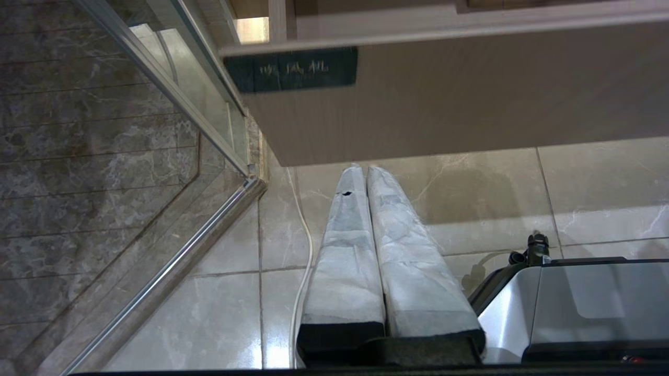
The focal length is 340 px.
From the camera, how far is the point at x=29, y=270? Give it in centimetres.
The point at x=29, y=270 sits about 56.6 cm away.
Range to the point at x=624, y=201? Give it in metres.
It's roughly 0.602 m from the lens.
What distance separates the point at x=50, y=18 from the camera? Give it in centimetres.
Looks like 68.9 cm.
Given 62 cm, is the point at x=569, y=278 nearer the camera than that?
yes
